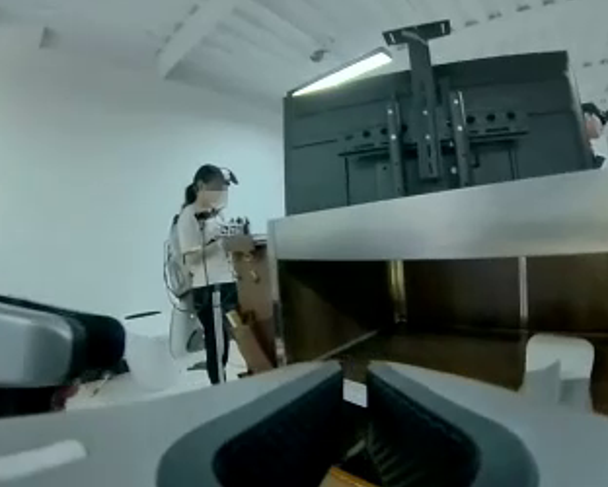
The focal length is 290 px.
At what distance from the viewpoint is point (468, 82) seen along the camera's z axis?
2.848 ft

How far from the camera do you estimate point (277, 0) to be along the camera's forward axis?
6.254 ft

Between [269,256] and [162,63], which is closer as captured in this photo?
[269,256]

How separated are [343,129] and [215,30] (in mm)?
1997

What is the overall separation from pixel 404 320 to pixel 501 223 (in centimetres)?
63.6

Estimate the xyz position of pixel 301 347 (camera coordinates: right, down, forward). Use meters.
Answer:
(-0.009, 0.217, 0.607)

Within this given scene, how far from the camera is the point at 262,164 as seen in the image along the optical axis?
130.13 inches

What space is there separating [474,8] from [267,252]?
287.4 centimetres

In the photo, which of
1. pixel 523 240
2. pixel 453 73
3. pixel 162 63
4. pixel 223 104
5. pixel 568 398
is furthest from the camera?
pixel 223 104

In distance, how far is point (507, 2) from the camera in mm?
1688

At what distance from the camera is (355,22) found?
2161 mm

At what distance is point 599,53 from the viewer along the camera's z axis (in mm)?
1974

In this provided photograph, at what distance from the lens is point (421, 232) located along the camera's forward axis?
32.5 cm

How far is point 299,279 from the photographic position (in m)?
0.61

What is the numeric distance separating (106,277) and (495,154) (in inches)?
107.57

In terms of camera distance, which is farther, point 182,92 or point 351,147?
point 182,92

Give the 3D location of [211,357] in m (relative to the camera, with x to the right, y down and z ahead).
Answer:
(-0.519, 0.630, 1.602)

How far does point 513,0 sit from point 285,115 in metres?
2.44

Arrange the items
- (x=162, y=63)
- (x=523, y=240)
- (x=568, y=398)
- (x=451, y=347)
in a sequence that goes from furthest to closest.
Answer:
(x=162, y=63) → (x=451, y=347) → (x=568, y=398) → (x=523, y=240)

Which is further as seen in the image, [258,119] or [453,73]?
[258,119]

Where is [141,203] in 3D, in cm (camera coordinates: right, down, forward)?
(-142.4, -32.3, 245.9)

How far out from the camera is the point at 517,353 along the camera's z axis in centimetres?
48.7

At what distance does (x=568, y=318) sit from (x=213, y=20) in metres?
2.60
